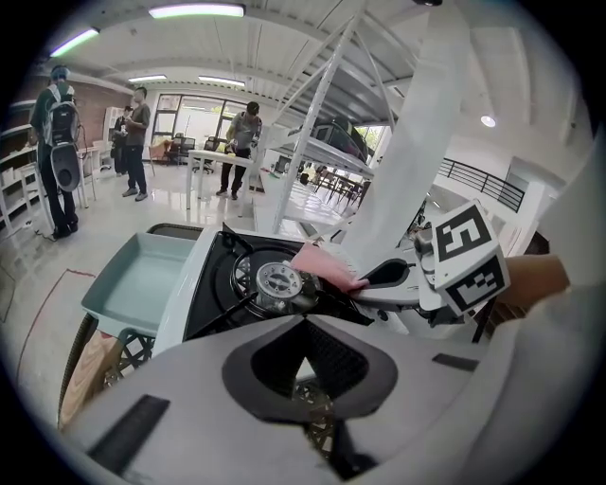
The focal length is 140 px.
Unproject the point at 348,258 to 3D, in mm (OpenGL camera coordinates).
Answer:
(107, -35, -325)

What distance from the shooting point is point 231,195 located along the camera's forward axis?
8.069ft

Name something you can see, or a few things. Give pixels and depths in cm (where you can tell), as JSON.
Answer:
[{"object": "white shelf rack", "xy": [321, 146], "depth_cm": 61.0}, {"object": "burner", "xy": [276, 278], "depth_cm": 21.0}, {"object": "cloth", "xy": [322, 260]}]

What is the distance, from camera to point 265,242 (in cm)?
27.0

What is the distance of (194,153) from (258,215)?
1.126m

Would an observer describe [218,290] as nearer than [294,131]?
Yes

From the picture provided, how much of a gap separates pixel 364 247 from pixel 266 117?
15.344 feet

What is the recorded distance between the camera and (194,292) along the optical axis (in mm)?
135

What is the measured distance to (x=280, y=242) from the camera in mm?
288

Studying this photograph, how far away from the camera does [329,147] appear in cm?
62.5

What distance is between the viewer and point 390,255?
7.64 inches

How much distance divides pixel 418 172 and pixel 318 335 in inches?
32.49

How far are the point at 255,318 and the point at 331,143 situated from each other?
885mm

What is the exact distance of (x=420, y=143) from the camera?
474 mm

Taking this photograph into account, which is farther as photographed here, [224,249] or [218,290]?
[224,249]

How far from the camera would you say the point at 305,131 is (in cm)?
52.9

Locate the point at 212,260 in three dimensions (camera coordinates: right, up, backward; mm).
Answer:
(-129, -25, -183)

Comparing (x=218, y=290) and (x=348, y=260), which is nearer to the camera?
(x=218, y=290)
